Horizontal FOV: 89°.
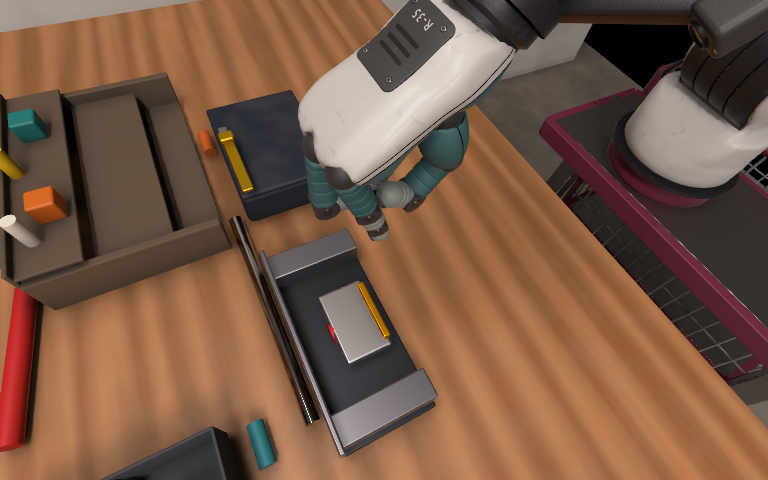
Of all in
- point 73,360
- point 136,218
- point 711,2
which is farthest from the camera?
point 136,218

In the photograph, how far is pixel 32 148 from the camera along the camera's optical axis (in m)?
0.46

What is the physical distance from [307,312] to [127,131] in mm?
346

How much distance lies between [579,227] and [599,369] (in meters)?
0.19

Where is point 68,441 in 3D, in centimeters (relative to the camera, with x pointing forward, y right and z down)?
(36.0, -28.9, 18.5)

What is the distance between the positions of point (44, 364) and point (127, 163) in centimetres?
23.9

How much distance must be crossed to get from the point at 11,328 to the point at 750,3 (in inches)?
22.88

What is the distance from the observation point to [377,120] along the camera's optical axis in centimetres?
17.7

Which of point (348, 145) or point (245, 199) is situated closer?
point (348, 145)

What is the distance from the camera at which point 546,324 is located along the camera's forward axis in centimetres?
45.9

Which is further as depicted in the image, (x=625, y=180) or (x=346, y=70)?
(x=625, y=180)

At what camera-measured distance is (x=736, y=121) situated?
45.7cm

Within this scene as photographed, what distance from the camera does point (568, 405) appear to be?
41.2 centimetres

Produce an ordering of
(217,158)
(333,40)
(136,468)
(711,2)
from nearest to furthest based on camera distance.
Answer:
1. (711,2)
2. (136,468)
3. (217,158)
4. (333,40)

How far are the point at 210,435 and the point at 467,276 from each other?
31.7 centimetres

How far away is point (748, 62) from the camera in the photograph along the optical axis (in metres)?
0.42

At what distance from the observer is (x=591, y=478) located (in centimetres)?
37.8

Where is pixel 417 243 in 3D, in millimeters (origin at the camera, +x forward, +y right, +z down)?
(505, 43, 4)

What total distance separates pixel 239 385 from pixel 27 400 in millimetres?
191

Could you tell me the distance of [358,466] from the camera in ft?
1.21

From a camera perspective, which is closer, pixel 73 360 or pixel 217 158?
pixel 73 360

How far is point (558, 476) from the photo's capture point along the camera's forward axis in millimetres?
376

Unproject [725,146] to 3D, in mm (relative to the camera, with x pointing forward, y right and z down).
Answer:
(474, 411, -113)
